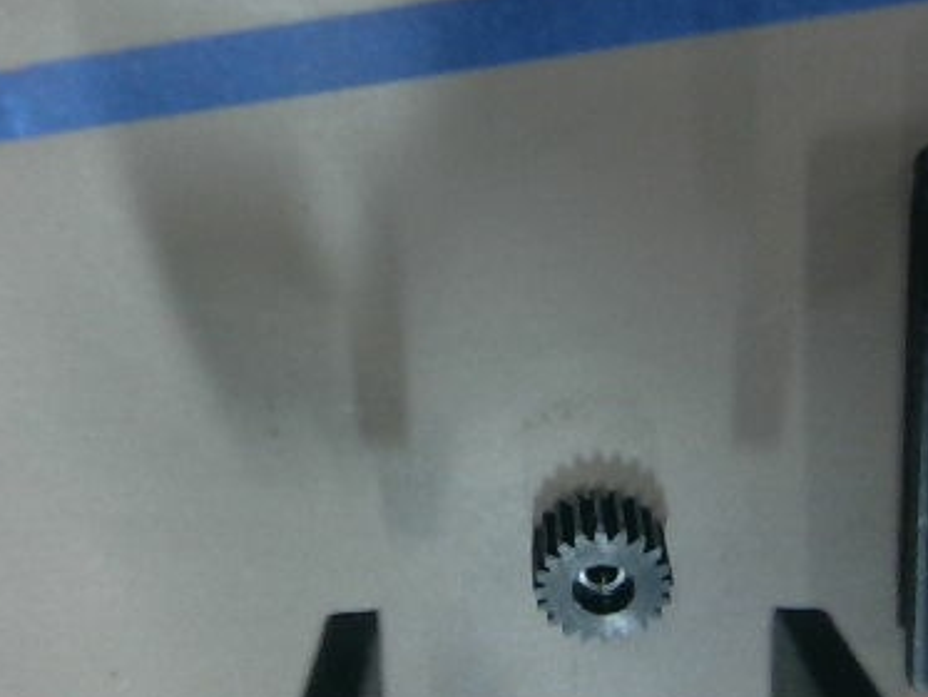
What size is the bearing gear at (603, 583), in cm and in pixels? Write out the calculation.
Actual size ≈ 2.3 cm
Edges: (603, 491), (603, 638)
Size in pixels = 638 − 491 = 147 px
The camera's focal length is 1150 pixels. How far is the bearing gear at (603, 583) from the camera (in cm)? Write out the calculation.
Distance from the camera = focal length × actual size / size in pixels = 1150 × 2.3 / 147 = 18.0 cm
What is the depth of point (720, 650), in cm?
19.4
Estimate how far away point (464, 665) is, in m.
0.196
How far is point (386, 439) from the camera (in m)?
0.179
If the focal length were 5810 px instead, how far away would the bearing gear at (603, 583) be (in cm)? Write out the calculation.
Distance from the camera = focal length × actual size / size in pixels = 5810 × 2.3 / 147 = 90.9 cm
